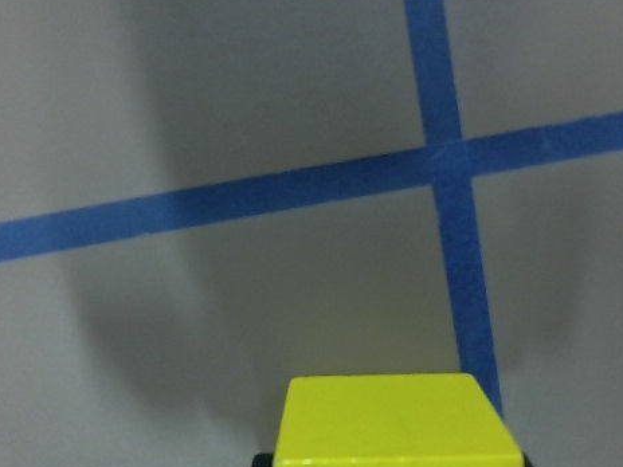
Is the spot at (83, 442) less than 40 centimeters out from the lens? yes
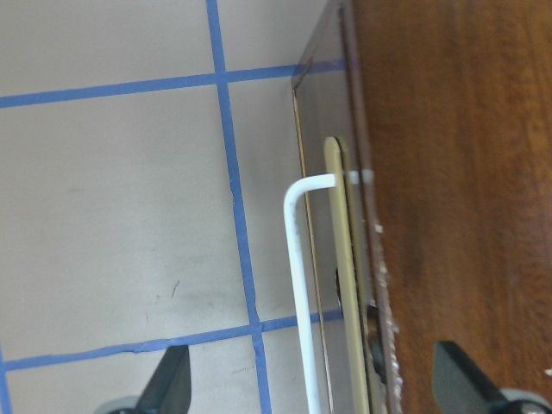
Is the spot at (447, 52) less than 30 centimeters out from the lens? yes
